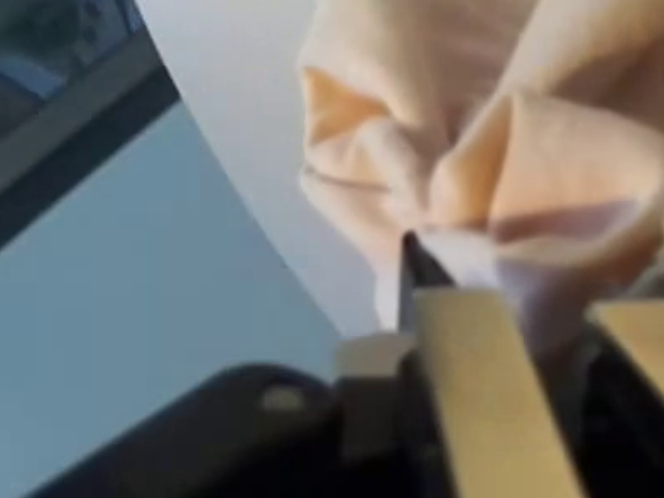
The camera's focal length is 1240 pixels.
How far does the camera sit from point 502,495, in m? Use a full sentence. Point 502,495 has a depth from the camera of 0.099 meters.
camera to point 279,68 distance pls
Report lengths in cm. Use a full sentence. Point 279,68 is at a depth of 62.2 centimeters.
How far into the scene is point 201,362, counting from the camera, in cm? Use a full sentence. In this image, the depth of point 201,362 is roughly 160.6 centimeters.
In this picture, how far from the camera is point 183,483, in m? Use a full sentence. Looking through the camera, point 183,483 is about 0.105 meters away.
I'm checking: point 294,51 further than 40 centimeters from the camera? Yes
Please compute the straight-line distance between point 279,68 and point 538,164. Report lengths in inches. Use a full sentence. The straight-line distance between point 279,68 and point 538,164 is 18.8 inches.
